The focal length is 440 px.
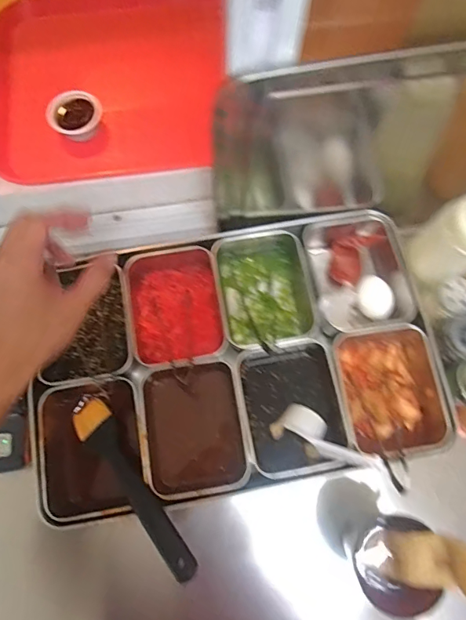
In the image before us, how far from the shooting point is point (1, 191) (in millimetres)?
487

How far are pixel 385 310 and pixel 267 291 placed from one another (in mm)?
145

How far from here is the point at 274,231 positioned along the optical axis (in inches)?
20.95

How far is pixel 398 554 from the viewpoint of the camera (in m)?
0.422

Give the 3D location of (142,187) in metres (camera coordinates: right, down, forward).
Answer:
(-0.106, -0.143, 0.513)

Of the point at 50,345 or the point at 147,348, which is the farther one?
the point at 147,348

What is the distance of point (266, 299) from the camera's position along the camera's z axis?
561 millimetres

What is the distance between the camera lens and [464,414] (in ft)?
1.523

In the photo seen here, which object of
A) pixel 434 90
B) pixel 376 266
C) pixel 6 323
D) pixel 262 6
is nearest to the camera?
pixel 262 6

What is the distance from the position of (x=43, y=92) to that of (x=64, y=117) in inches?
3.02

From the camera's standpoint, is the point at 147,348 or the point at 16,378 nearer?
the point at 16,378

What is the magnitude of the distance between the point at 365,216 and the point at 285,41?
269 mm

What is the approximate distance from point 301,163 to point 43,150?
0.324m

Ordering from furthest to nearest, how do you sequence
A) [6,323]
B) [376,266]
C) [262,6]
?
[376,266] > [6,323] > [262,6]

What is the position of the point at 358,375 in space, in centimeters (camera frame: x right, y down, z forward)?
(14.9, 7.8, 53.3)

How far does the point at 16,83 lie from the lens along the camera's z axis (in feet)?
1.677

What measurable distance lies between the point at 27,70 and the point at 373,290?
48.9 centimetres

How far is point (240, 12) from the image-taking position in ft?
0.893

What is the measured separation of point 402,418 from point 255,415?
16.8cm

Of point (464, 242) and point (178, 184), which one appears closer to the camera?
point (464, 242)

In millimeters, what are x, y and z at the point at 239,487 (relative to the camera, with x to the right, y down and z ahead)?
(7, 179, 452)

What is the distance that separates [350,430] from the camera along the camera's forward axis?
1.525 ft

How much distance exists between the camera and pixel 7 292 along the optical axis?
0.337 m
